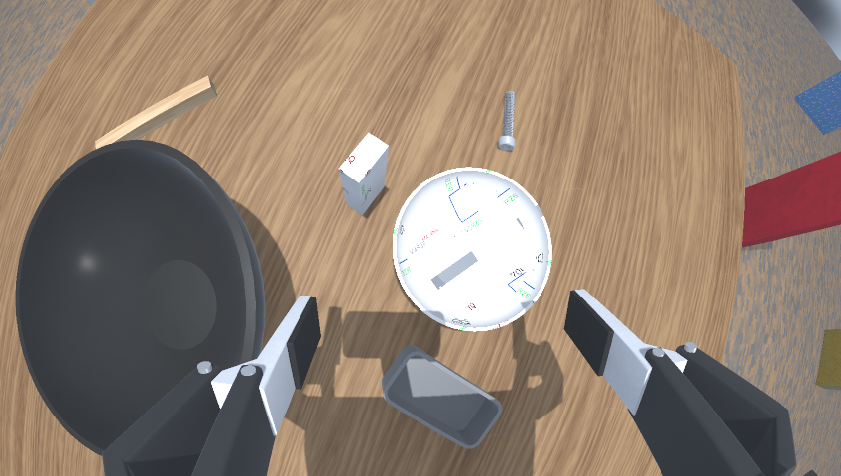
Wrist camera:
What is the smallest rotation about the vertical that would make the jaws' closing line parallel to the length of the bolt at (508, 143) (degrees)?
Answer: 80
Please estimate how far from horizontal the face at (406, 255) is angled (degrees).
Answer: 47
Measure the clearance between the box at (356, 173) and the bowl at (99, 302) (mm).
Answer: 54
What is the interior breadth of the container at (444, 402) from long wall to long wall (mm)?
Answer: 31
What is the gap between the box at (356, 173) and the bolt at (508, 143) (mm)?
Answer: 89
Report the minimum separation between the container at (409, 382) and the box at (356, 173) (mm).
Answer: 91
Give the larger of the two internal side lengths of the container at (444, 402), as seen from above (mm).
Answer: 65
